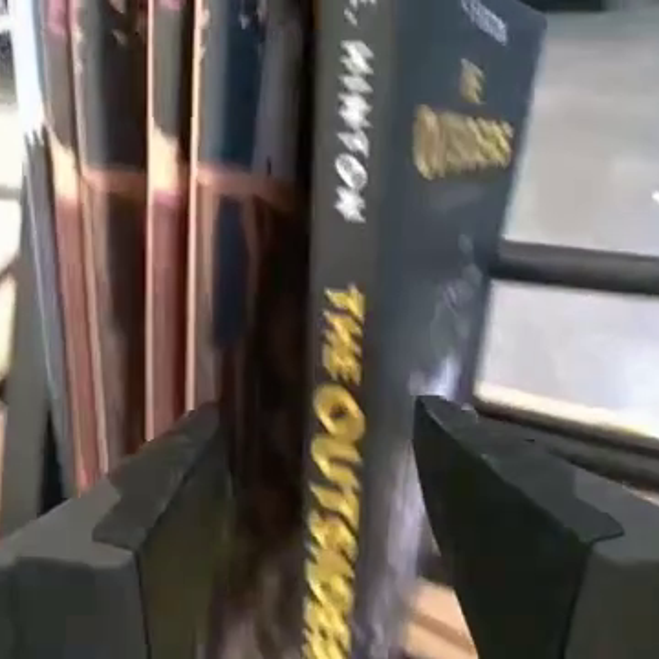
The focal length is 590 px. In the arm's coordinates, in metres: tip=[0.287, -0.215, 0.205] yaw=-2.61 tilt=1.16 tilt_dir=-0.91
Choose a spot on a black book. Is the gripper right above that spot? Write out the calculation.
Black book: pixel (390, 275)
Where the gripper would land: (326, 432)
Offset right in the image ≈ 0.017 m
Offset up in the image ≈ 0.012 m
Image right, in the arm's axes = (cos(yaw), sin(yaw)) = (cos(-2.61), sin(-2.61)) = (-0.862, -0.507)
Image up, in the arm's axes = (-sin(yaw), cos(yaw)) = (0.507, -0.862)
Move = offset right × image right + offset up × image up = 0.017 × (-0.862, -0.507) + 0.012 × (0.507, -0.862) = (-0.009, -0.019) m
Target = tip + move = (0.287, -0.215) + (-0.009, -0.019) = (0.278, -0.234) m
Length of the move = √((-0.009)² + (-0.019)²) = 0.021 m
Lined up (within 0.02 m)? 0.021 ≥ 0.02, so no
